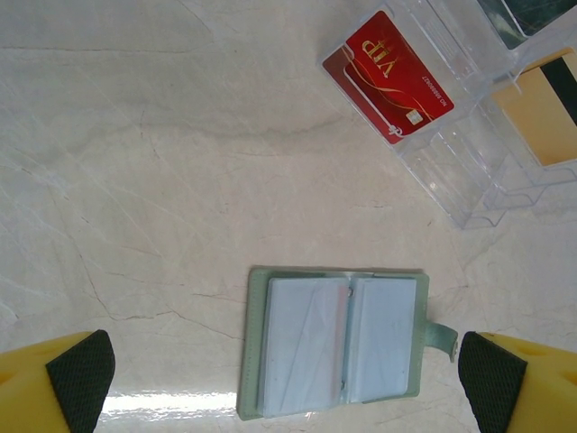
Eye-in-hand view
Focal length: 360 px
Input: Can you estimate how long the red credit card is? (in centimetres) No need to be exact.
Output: Approx. 8 centimeters.
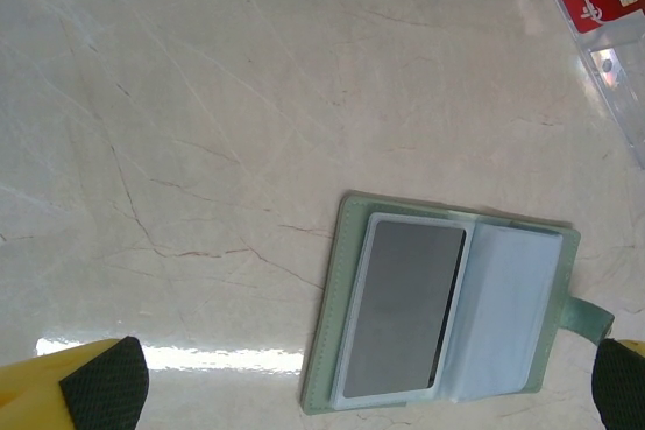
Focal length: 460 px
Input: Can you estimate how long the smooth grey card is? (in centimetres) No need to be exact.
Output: Approx. 8 centimeters.
